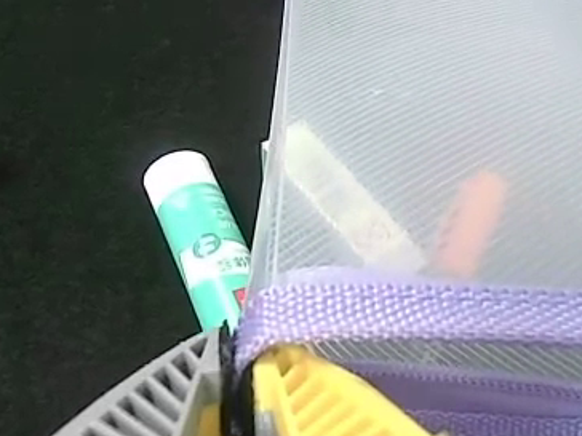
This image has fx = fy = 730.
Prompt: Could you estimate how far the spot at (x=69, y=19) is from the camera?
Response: About 26.9 cm.

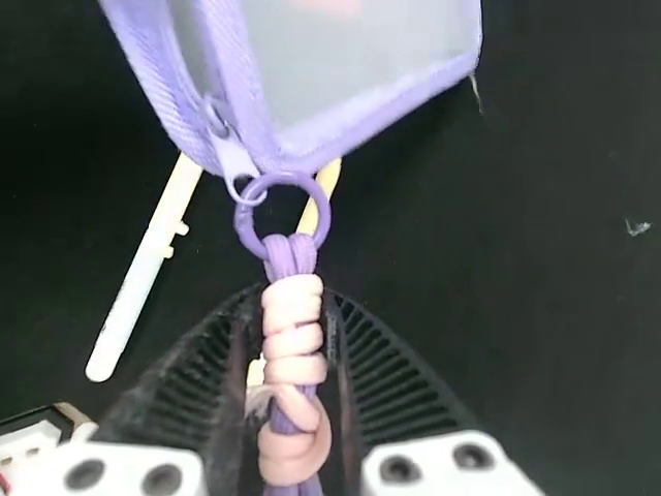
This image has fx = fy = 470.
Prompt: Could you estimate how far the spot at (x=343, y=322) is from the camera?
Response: About 11.8 cm.

